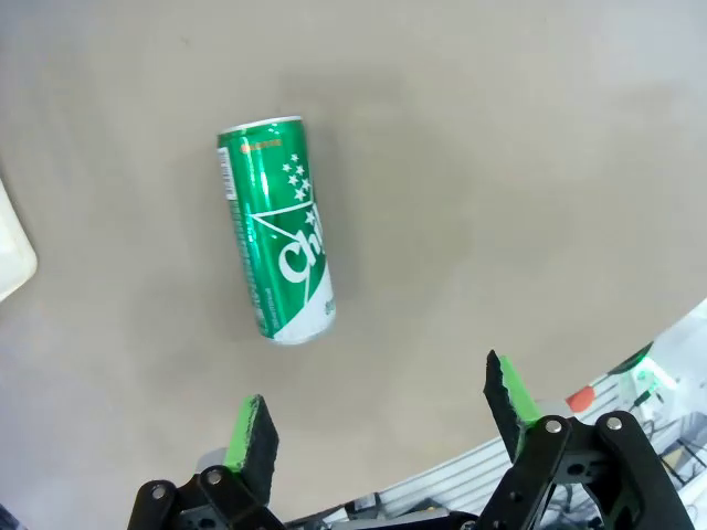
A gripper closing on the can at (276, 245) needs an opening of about five centimetres.
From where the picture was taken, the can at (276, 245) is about twenty-two centimetres away.
